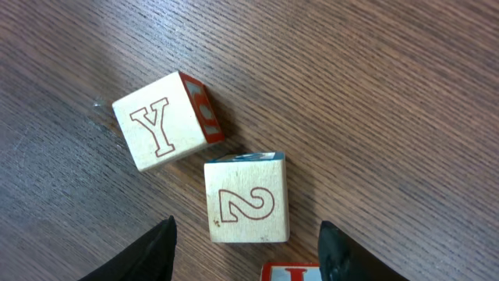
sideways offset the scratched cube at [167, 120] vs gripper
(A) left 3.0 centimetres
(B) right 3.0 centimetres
(A)
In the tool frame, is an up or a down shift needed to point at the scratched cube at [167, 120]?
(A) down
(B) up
(B)
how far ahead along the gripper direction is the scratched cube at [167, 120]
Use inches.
0.6 inches
